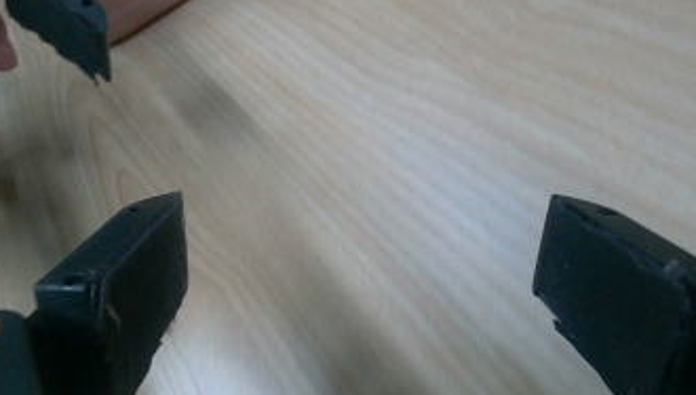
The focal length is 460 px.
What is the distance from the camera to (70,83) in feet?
0.785

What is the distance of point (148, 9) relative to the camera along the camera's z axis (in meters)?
0.249

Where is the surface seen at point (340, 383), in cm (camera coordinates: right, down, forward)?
(-0.2, 5.2, 12.8)

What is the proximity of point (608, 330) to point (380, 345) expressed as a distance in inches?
2.62

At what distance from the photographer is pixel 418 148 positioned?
0.168 m

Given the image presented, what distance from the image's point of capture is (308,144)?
180 mm

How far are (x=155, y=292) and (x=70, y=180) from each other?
0.498 ft

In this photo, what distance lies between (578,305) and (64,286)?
8.4cm

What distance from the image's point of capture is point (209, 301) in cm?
15.0

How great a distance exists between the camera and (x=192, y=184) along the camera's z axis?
18.0 cm

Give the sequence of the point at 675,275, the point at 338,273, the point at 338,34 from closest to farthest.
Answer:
the point at 675,275 < the point at 338,273 < the point at 338,34

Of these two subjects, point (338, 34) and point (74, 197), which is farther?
point (338, 34)

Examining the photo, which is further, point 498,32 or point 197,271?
point 498,32

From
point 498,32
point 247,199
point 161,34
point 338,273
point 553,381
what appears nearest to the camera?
point 553,381

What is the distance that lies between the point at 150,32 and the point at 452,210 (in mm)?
202

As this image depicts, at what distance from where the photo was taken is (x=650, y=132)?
153mm

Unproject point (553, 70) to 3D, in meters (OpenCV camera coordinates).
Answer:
(0.076, -0.047, 0.176)

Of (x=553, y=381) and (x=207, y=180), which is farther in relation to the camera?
(x=207, y=180)

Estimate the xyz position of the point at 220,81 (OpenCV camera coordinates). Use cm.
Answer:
(-6.1, -5.5, 21.4)

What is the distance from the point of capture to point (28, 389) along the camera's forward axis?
4.9 centimetres

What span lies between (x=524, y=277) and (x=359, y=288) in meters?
0.048

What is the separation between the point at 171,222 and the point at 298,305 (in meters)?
0.067

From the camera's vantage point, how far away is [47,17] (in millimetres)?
136
